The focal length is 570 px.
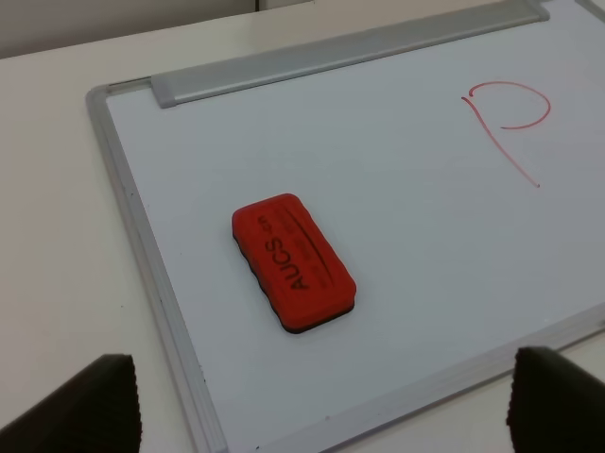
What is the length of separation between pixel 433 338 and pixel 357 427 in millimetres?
87

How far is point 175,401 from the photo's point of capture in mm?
376

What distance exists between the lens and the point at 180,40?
0.621 m

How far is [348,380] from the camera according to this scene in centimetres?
39.0

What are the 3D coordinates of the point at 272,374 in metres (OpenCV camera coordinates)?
(-0.024, 0.098, 0.389)

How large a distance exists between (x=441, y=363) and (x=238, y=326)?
0.476 feet

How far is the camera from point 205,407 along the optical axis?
36.9cm

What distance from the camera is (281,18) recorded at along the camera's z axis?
0.657 metres

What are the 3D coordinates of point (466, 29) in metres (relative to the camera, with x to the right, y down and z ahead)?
(0.177, -0.224, 0.645)

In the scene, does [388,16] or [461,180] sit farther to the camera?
[388,16]

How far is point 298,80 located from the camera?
58.4 cm

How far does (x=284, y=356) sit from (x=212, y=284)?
7.9 centimetres

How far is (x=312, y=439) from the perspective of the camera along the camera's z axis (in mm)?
364

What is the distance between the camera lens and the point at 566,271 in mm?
455

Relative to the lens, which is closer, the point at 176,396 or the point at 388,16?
the point at 176,396

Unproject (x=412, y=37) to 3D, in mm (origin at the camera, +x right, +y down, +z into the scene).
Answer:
(115, -212, 634)

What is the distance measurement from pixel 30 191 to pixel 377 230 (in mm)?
289

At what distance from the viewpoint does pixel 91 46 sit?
0.607 meters

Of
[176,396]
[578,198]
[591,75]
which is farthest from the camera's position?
[591,75]

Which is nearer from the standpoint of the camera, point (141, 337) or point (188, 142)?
point (141, 337)

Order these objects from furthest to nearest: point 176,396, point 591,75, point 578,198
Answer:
point 591,75 > point 578,198 > point 176,396

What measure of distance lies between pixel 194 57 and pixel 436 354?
39.5 centimetres

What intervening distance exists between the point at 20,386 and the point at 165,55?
366mm
